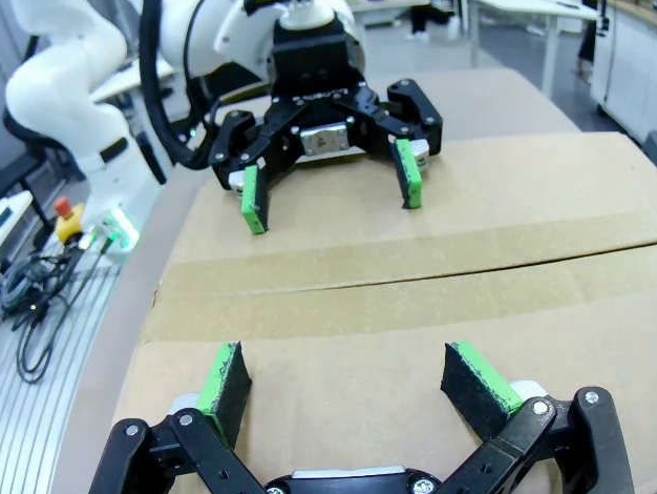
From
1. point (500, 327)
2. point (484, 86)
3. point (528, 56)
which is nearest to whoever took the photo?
point (500, 327)

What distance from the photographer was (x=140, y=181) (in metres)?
0.601

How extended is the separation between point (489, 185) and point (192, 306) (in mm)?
177

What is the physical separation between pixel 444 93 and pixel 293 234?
49.2 centimetres

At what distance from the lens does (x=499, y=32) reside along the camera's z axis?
3506 millimetres

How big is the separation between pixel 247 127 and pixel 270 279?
151 mm

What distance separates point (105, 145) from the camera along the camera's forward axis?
1.714ft

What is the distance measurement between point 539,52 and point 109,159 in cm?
372.4

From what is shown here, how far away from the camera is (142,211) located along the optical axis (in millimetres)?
620

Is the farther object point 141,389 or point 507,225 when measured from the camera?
point 507,225

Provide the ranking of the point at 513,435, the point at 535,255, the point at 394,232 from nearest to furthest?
the point at 513,435
the point at 535,255
the point at 394,232

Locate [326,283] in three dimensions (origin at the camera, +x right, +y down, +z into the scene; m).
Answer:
(-0.001, 0.017, 0.179)

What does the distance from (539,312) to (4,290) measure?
33.94 inches

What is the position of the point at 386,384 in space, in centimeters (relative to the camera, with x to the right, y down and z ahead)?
(2.2, 5.2, 13.7)

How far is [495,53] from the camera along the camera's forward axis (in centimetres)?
290.7

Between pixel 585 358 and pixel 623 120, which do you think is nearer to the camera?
pixel 585 358

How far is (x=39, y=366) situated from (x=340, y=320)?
23.91 inches

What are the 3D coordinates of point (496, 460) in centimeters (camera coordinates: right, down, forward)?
(3.6, 4.6, 6.8)

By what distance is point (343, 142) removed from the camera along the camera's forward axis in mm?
268

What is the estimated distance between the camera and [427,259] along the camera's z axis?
0.587 feet

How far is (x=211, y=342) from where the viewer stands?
0.163 m

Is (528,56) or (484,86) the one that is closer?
(484,86)

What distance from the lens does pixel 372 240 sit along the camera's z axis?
0.642 feet
